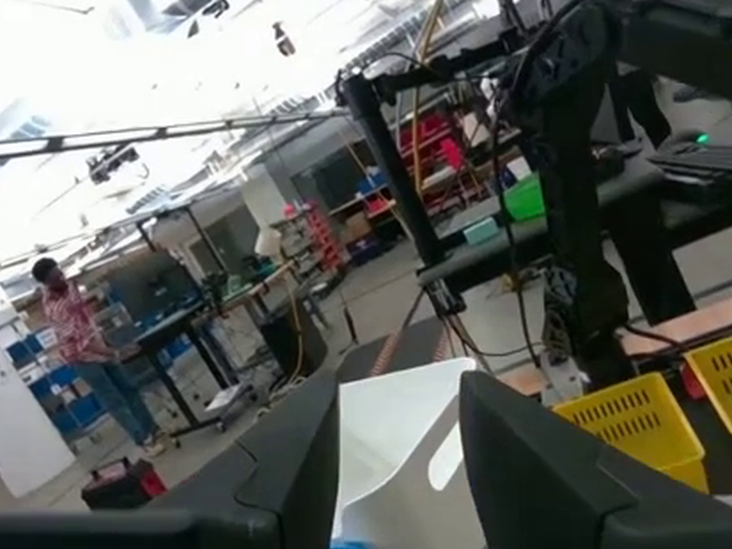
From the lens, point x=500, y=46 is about 113.7 cm away.
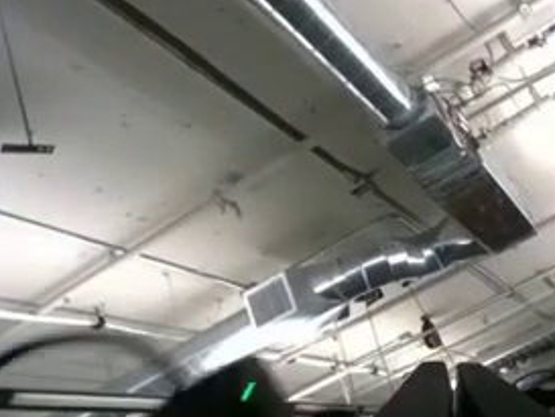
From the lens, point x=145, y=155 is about 300.1 cm away.
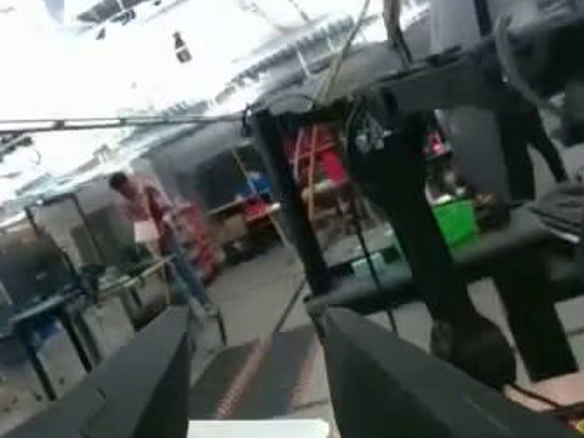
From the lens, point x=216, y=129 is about 510.0 cm away.
